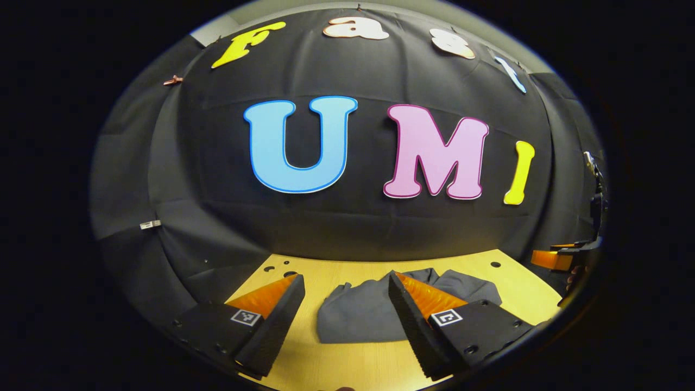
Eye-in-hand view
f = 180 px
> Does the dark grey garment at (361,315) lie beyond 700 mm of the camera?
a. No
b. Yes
a. No
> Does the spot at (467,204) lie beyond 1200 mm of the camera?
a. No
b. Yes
a. No
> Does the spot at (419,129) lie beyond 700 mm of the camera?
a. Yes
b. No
b. No
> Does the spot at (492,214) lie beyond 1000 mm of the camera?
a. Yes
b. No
b. No
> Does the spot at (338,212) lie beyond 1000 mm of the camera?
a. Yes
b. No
b. No
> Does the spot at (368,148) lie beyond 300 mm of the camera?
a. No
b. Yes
b. Yes
